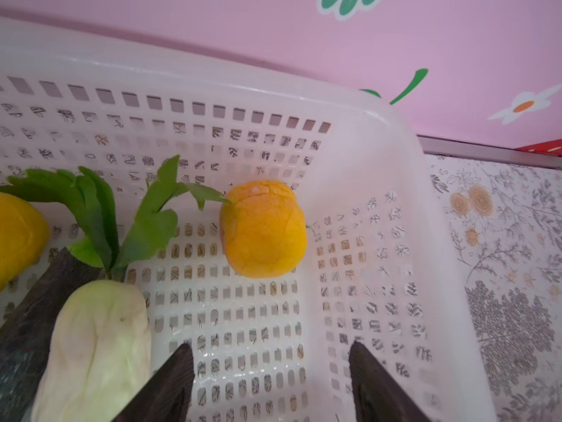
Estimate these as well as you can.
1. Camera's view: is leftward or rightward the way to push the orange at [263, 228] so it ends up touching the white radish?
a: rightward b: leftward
b
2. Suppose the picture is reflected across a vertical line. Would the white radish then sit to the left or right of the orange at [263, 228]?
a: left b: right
b
